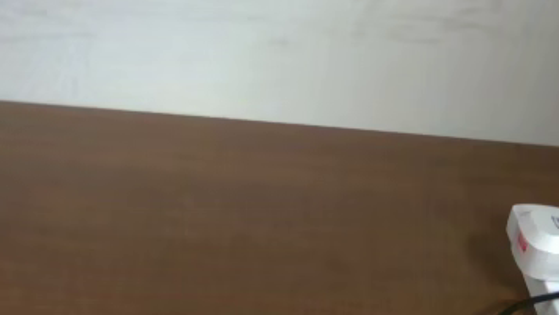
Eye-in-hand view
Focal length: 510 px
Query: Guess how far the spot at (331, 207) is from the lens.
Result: 0.465 metres
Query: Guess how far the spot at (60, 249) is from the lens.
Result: 0.401 metres
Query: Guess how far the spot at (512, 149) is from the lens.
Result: 0.589 metres
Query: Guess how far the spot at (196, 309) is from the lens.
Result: 0.344 metres
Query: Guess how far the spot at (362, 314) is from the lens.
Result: 0.343 metres
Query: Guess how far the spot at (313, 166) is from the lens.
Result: 0.538 metres
